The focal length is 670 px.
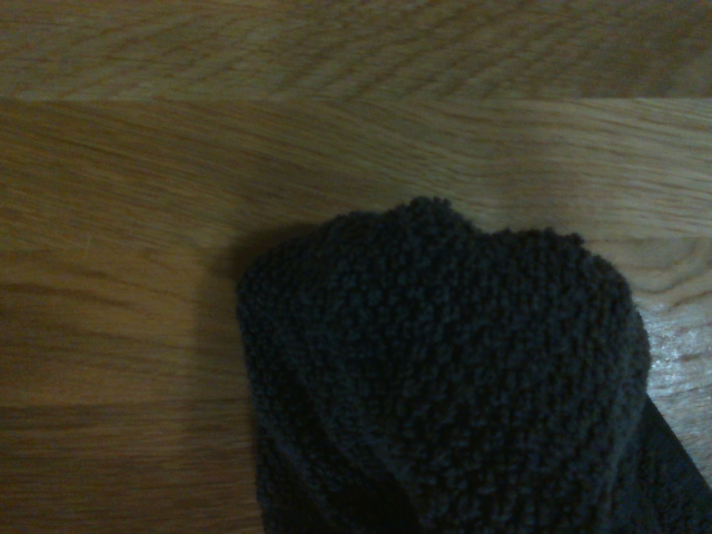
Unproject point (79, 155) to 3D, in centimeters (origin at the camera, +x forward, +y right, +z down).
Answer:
(23.2, -9.5, -3.6)

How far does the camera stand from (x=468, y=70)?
0.24 m

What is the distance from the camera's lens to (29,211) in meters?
0.23

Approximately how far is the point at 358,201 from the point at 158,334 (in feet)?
0.27

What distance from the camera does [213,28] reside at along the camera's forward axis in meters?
0.24

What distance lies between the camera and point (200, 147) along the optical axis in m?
0.23

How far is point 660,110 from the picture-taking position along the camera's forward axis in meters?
0.25

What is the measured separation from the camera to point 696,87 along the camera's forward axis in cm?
24.8

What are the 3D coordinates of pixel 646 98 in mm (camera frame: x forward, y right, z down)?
(246, 105, -59)

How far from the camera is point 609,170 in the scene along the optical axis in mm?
243

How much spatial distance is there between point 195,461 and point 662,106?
205 millimetres

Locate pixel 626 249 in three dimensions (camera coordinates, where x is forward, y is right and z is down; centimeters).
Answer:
(24.0, 9.5, -0.4)

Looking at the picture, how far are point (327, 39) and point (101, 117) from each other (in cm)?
8.3

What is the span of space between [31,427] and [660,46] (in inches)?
10.06

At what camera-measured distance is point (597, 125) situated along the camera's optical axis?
0.801 feet

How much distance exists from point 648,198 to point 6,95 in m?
0.23

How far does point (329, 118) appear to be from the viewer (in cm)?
23.9
